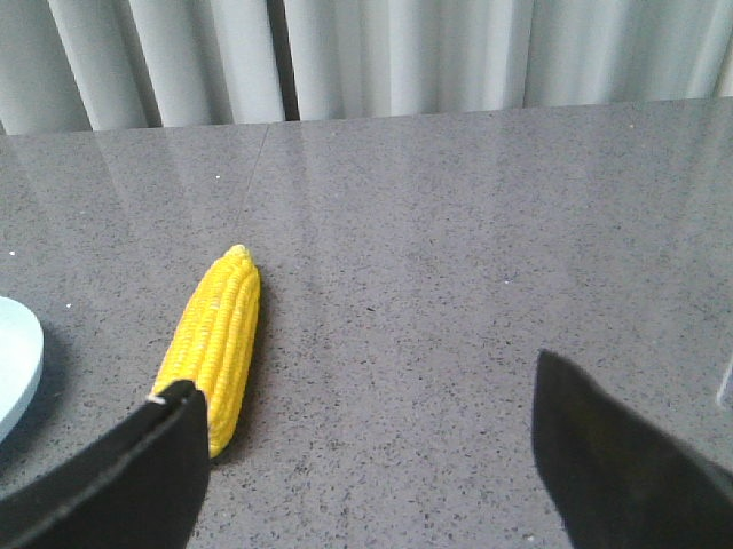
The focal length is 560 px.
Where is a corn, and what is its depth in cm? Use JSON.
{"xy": [210, 351], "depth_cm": 32.0}
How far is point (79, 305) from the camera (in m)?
0.438
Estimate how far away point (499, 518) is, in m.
0.283
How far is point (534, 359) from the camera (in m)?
0.365
